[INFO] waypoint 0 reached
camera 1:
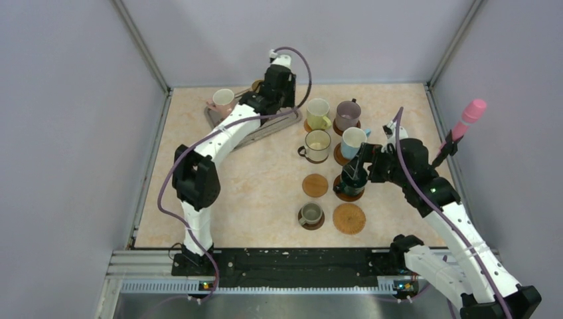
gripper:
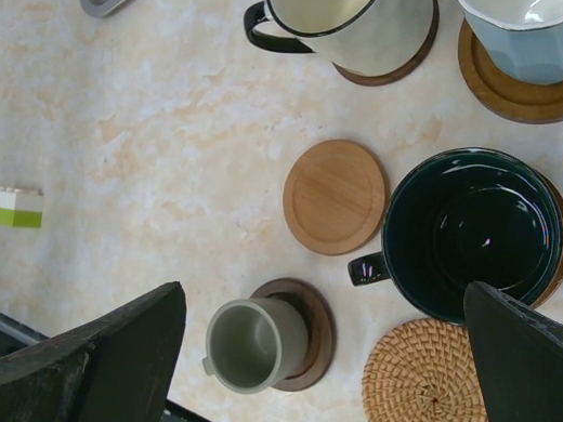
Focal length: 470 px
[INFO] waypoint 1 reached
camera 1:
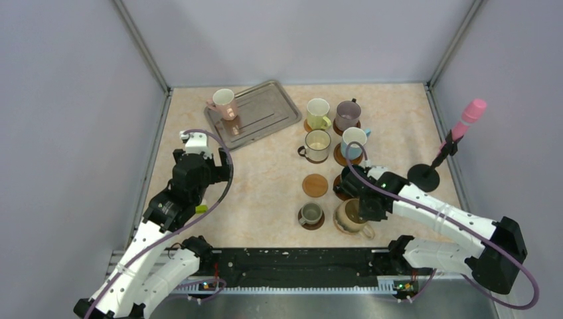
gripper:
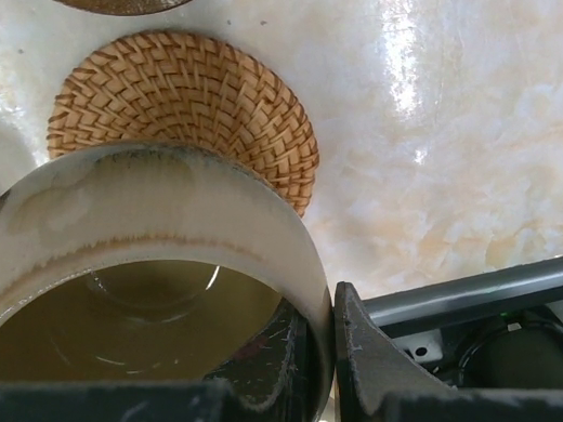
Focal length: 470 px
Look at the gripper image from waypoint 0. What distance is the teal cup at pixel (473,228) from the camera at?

The teal cup at pixel (473,228) sits about 295 mm away.

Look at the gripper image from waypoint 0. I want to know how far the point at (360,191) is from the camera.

Roughly 350 mm from the viewpoint.

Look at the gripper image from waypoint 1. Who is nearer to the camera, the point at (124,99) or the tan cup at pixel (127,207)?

the tan cup at pixel (127,207)

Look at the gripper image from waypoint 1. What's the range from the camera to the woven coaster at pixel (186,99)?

The depth is 188 mm.

